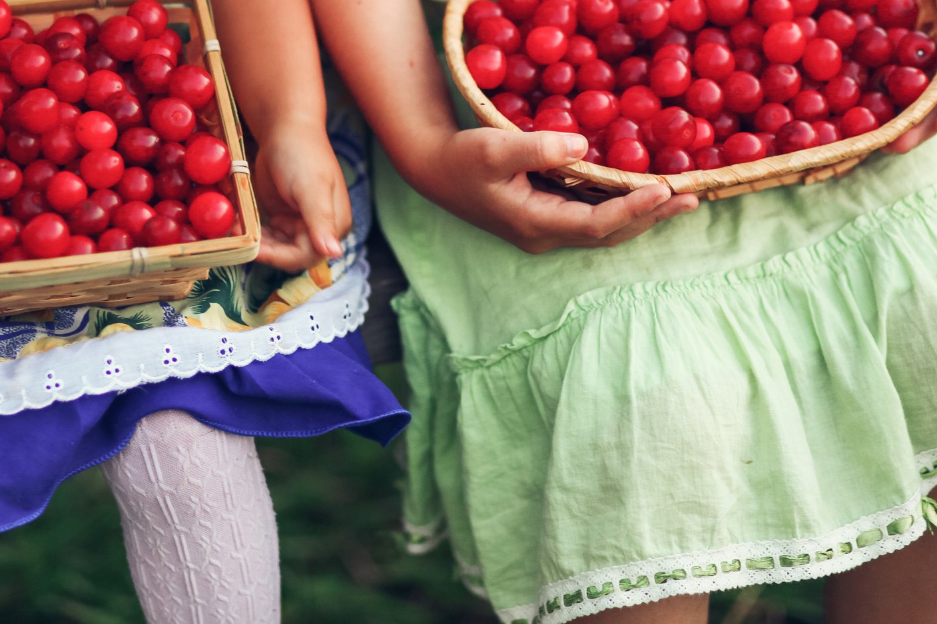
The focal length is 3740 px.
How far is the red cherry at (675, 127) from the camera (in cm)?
178.7
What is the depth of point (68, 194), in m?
1.733
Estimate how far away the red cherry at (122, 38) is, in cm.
179.9
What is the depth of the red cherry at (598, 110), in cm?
180.6
